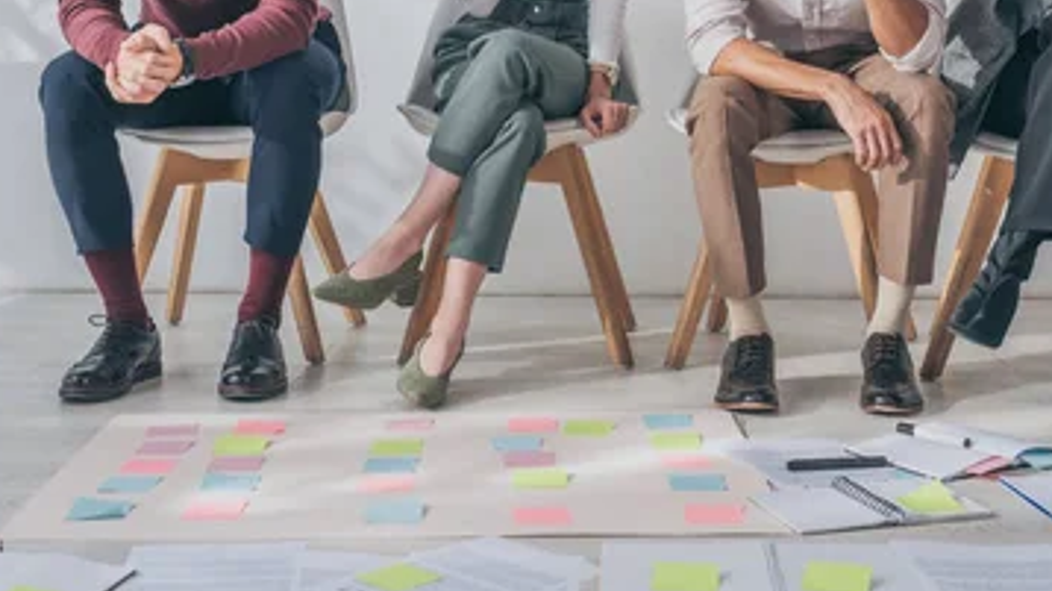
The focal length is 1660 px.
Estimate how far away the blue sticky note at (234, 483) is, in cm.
202.3
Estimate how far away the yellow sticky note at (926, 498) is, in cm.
191.7
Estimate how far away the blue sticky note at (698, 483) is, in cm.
202.1
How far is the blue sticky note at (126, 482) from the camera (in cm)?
202.0
